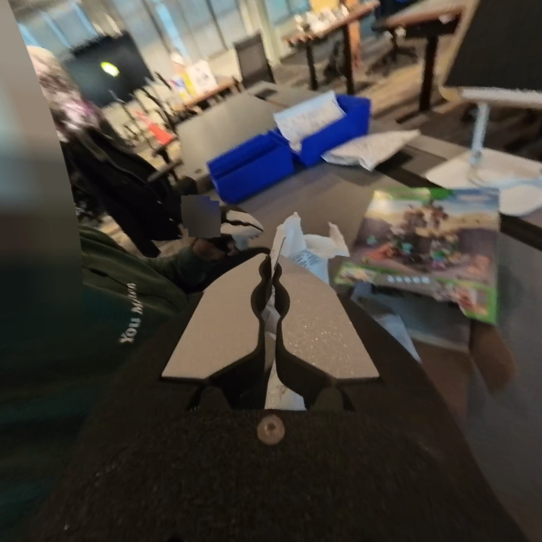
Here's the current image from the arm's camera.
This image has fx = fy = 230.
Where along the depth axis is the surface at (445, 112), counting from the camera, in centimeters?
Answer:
208.0
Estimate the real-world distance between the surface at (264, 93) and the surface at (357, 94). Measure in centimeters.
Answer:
236.1
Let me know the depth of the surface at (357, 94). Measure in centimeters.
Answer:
310.6
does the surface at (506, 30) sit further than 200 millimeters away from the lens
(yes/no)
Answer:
yes
